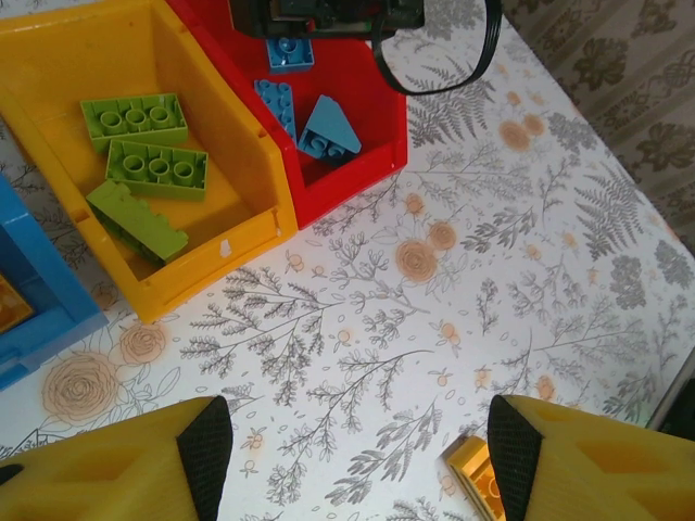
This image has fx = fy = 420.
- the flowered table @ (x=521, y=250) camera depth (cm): 42.0
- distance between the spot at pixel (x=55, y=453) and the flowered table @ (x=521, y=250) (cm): 41.6
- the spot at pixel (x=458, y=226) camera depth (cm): 40.1
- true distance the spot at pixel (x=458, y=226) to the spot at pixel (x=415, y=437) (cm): 19.4
